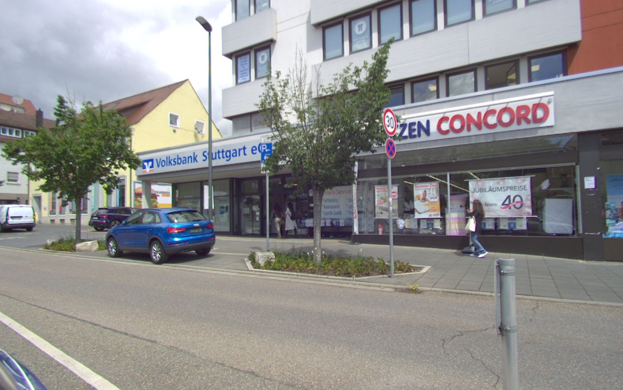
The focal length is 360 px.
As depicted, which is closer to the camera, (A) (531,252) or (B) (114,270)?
(B) (114,270)

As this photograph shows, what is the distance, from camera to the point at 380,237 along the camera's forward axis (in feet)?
51.8

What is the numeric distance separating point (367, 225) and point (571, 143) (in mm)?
7746

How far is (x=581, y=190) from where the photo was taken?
10.6 meters

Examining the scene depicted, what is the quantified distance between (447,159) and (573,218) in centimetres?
418

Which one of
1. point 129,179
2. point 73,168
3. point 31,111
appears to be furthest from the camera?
point 31,111

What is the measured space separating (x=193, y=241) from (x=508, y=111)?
32.9 feet

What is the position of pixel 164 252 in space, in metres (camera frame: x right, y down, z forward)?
(-4.28, 1.61, 10.36)

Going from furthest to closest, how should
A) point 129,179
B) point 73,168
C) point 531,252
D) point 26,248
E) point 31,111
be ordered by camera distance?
point 31,111 > point 129,179 > point 26,248 > point 73,168 > point 531,252

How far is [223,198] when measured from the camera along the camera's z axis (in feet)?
64.8

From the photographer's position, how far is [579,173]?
11114mm

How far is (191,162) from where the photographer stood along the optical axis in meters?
17.6

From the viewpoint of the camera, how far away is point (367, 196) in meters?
14.6

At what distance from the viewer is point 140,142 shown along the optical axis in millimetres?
28785

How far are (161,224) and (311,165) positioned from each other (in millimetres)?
4969

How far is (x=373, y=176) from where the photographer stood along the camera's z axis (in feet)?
42.7

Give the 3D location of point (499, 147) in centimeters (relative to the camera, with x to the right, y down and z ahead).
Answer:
(614, -151, 1176)

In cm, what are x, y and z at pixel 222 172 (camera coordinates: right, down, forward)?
(-415, -101, 1667)

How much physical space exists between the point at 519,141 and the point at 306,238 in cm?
978

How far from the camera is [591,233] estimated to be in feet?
31.8

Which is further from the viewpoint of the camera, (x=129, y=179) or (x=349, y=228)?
(x=129, y=179)

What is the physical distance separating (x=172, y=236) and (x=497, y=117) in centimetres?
1015
